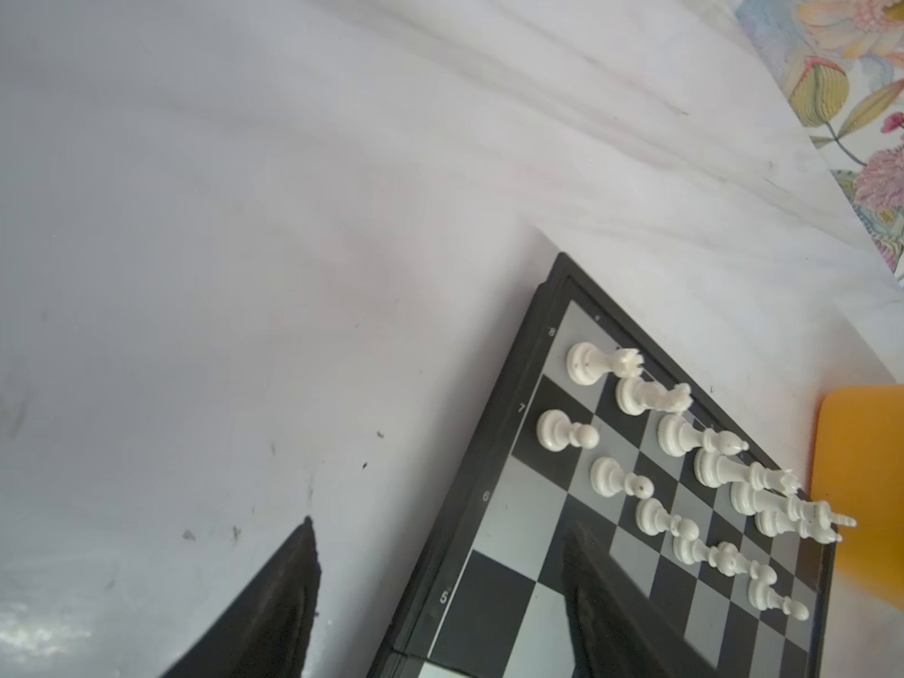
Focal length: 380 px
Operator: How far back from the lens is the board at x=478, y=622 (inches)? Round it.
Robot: 6 in.
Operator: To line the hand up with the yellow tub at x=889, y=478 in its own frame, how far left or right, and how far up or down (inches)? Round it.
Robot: 13 in to the right; 5 in down.
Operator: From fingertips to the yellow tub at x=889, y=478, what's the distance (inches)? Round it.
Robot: 14 in.
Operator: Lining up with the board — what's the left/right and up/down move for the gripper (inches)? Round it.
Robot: 1 in to the right; 3 in down.
